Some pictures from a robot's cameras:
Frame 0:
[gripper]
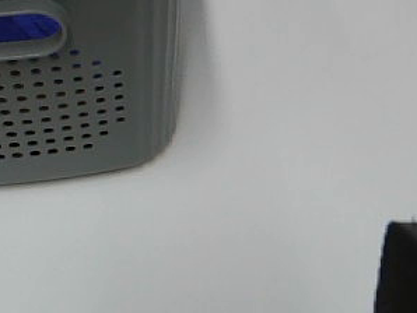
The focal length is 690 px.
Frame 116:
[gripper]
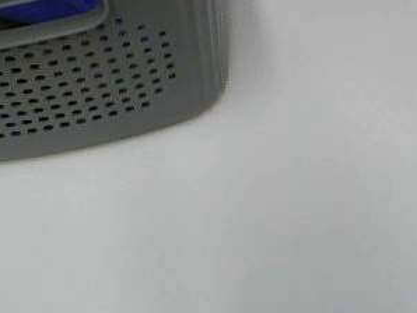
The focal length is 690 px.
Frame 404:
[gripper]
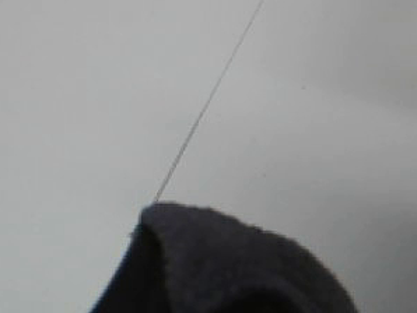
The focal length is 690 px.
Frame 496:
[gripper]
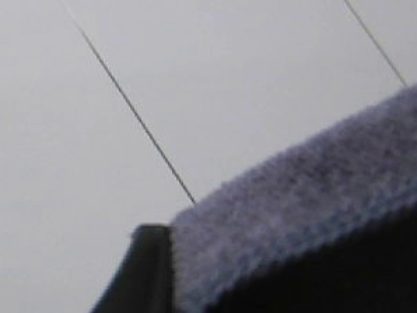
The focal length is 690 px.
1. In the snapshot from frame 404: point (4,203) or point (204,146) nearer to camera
Point (204,146).
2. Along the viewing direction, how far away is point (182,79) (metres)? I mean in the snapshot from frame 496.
0.966 meters.
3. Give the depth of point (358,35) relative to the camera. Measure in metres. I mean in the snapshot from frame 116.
0.472 meters.
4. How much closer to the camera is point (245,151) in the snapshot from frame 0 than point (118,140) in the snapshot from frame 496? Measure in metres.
0.480 meters.
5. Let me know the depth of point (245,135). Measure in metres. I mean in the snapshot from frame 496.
0.982 meters.
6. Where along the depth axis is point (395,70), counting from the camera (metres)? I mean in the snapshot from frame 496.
1.069 meters.
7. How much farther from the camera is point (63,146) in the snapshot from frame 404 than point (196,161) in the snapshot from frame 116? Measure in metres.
0.291 meters.
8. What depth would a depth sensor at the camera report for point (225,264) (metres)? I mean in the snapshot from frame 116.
0.395 meters.
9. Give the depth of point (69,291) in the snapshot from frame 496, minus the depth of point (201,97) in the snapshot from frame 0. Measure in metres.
0.407 meters.
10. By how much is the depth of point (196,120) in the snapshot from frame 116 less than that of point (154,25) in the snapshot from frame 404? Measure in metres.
0.283 meters.
